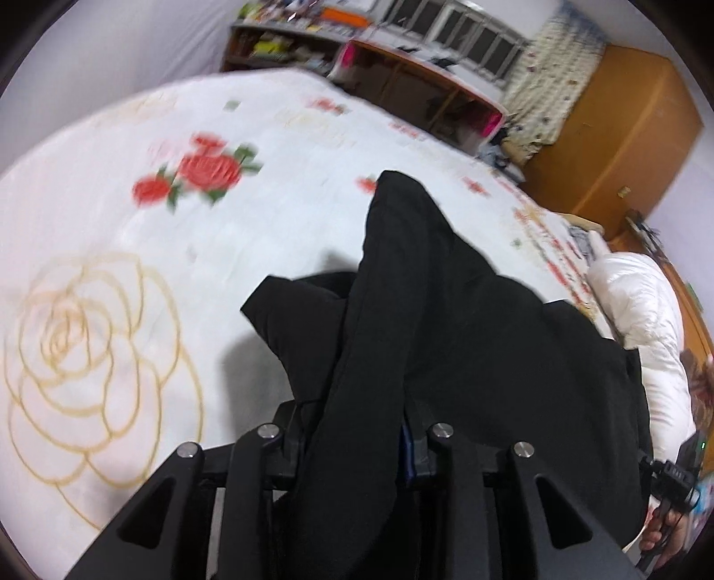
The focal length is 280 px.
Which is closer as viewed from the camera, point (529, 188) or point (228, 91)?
point (228, 91)

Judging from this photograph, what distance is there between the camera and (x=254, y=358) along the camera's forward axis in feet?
0.579

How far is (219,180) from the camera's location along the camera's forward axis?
10.13 inches

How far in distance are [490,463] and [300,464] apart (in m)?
0.058

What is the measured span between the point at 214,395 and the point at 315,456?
105mm

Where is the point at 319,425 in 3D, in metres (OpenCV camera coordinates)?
(-0.011, 0.040, 0.086)

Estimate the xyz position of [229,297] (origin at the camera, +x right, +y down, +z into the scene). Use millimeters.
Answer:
(-93, -7, 193)

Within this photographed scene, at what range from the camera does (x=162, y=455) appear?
0.114 meters

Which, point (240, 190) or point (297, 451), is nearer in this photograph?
point (297, 451)

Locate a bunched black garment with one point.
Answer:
[446,312]

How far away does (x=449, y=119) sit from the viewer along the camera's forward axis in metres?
1.308

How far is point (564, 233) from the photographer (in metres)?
1.026

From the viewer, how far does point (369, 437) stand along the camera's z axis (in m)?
0.086

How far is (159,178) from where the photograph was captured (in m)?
0.214

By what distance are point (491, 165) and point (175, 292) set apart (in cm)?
171.8

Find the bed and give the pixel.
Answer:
[112, 214]

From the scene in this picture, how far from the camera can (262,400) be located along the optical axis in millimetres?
162

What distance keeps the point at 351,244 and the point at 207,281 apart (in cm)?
15.7

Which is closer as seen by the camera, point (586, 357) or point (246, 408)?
point (246, 408)
